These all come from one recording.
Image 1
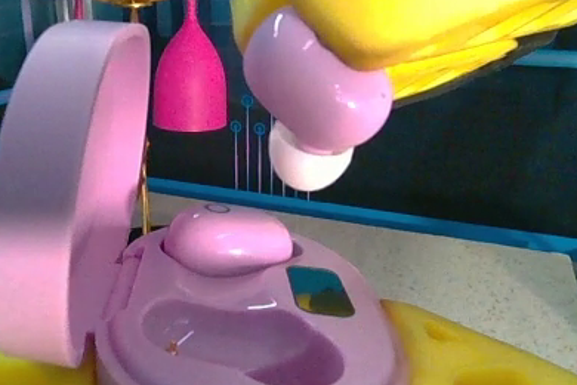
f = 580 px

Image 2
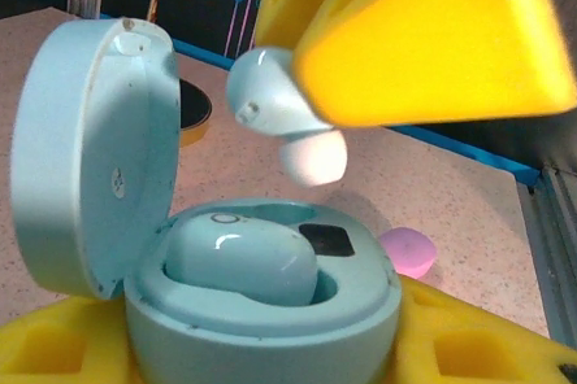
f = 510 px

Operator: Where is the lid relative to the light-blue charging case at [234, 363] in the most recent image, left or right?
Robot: left
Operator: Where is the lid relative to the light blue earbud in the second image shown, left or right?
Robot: left
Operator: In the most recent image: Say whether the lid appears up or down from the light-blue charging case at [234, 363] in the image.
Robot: up
